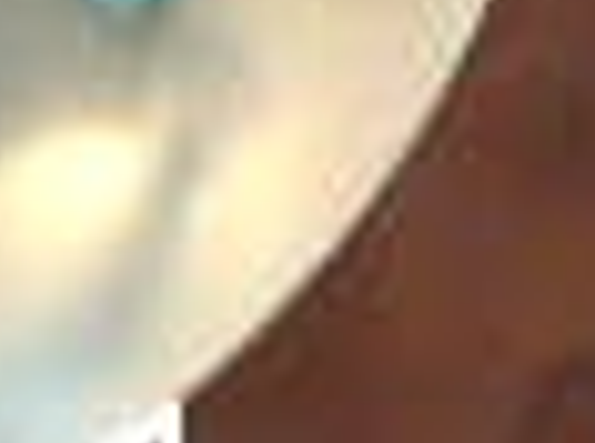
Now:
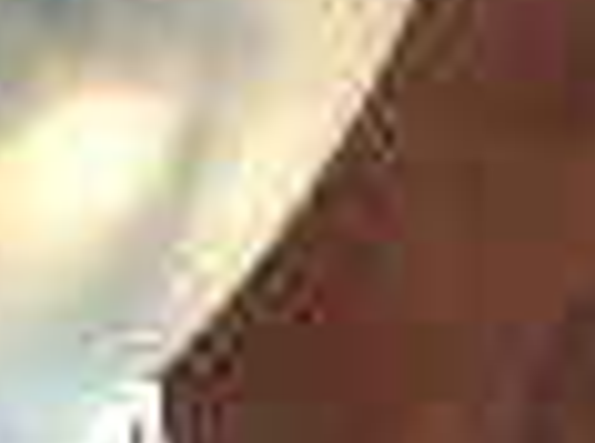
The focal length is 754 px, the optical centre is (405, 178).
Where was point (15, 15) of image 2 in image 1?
[85, 27]
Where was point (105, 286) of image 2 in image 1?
[151, 300]
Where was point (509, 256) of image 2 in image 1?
[497, 309]
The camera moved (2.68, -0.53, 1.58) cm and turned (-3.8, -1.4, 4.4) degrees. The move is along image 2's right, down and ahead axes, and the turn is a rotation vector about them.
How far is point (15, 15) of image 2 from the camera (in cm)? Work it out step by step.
In image 1: (85, 27)
Lens distortion: too large to triangulate
Depth by eye: about 27.6 cm
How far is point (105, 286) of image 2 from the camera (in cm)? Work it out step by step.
In image 1: (151, 300)
Lens distortion: too large to triangulate
Depth by eye: about 30.6 cm
